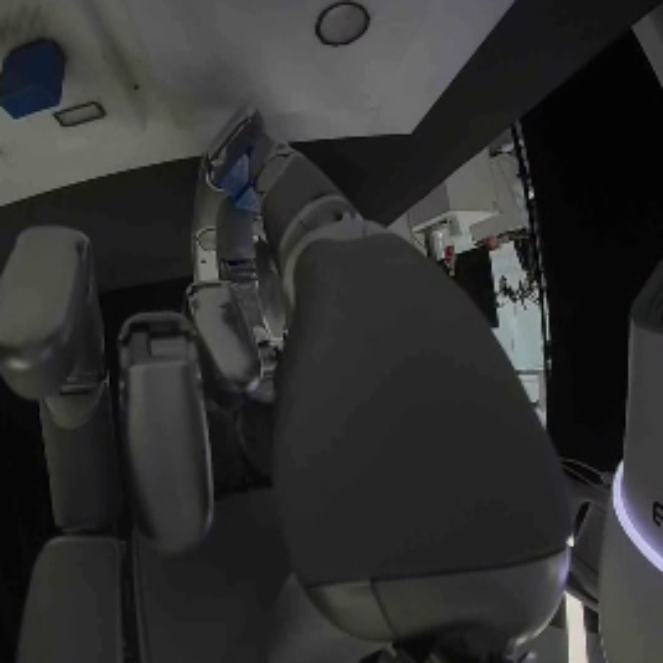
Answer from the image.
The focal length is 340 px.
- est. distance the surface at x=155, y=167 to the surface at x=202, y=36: 4.6 inches
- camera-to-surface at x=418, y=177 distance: 12.5 inches
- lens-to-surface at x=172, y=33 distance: 3.5 inches
